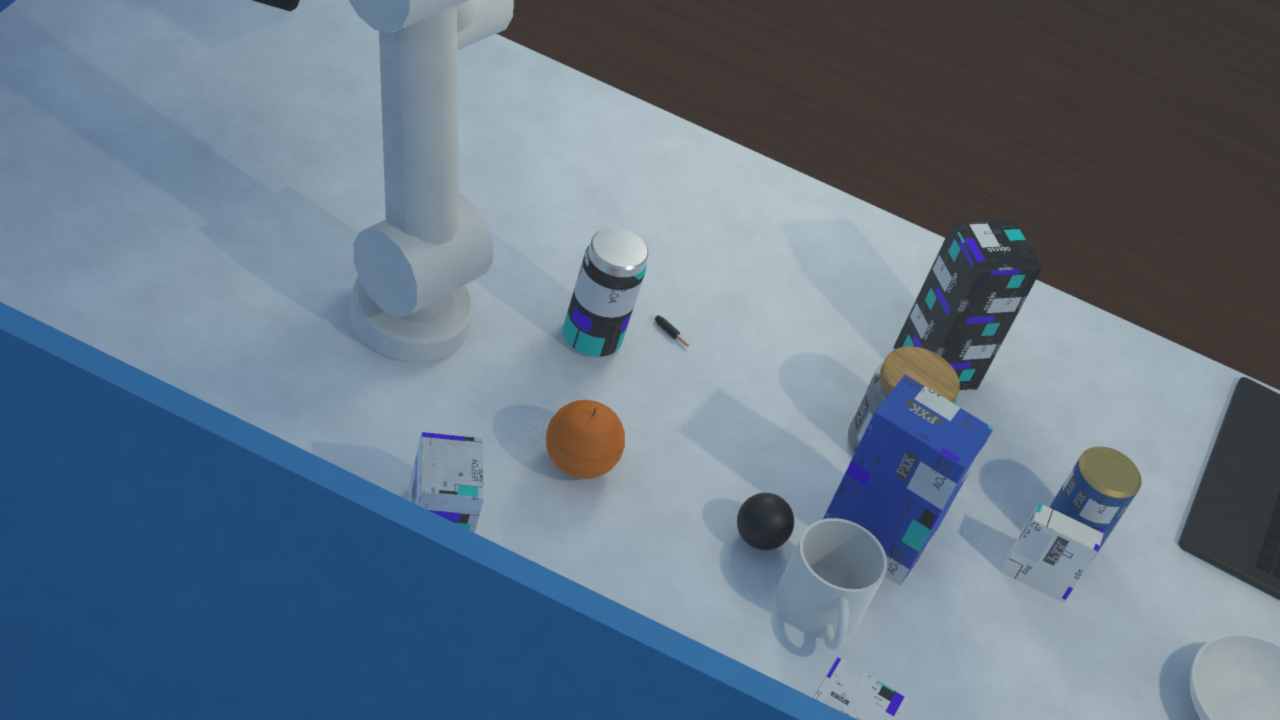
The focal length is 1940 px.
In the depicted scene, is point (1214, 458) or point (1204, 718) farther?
point (1214, 458)

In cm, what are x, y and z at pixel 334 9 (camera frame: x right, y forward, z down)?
(-36.8, 233.9, -42.2)

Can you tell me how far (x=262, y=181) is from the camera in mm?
2108

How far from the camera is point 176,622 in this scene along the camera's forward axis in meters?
1.405

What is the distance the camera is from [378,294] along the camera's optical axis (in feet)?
6.373

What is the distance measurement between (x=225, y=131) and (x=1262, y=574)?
3.991ft

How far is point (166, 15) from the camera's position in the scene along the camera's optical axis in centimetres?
225.9

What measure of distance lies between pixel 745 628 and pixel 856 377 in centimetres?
38.3

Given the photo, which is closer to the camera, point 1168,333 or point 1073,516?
point 1073,516

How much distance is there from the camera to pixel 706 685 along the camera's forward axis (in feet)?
3.991

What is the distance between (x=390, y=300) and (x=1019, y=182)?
1.891 metres

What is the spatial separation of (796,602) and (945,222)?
169.1cm

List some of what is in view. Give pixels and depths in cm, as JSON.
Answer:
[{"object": "can", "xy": [1099, 489], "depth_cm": 191.6}, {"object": "plug", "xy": [670, 329], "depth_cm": 208.7}]

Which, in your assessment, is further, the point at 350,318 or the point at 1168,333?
the point at 1168,333

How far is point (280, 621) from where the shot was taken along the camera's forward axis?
135.3 centimetres

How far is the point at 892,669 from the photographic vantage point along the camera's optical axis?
1.855 metres

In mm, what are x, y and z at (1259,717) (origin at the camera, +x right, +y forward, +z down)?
(612, 1916, 353)

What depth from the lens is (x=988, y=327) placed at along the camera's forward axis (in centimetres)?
206.4
